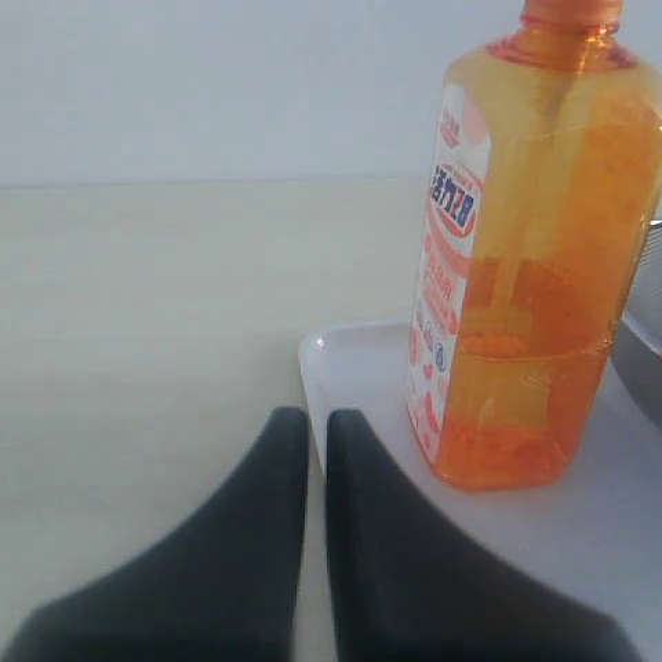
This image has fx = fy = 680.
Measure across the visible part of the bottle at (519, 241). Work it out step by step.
Real size ≈ 9.0 cm
Edges: (425, 227), (638, 259)
Apparent size = √((638 - 425)² + (259 - 227)²) = 215 px
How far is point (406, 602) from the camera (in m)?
0.059
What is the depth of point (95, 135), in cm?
64.9
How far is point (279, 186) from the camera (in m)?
0.679
